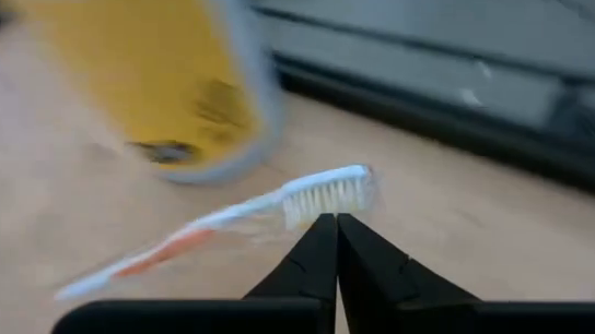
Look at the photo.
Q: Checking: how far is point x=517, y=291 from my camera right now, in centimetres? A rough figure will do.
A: 15 cm
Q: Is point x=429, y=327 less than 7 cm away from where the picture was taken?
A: Yes
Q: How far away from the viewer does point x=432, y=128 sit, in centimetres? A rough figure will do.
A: 21 cm
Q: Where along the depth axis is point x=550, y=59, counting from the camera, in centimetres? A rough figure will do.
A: 22 cm
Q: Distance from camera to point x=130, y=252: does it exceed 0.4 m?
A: No
